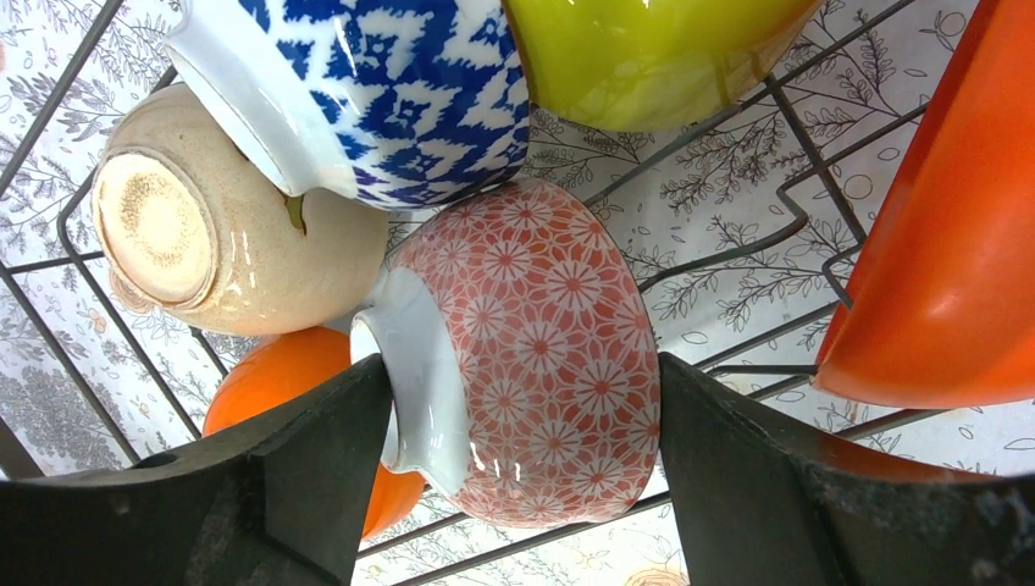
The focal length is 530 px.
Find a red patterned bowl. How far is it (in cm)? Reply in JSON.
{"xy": [504, 326], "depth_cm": 13.1}
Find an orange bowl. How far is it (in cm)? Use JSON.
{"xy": [295, 359], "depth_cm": 23.2}
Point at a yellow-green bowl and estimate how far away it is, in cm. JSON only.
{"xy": [637, 64], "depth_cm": 11.6}
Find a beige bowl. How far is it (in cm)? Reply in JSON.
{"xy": [253, 261], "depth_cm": 18.9}
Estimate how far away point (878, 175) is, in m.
0.185
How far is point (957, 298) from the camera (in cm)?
8.5
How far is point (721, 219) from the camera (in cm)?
20.7
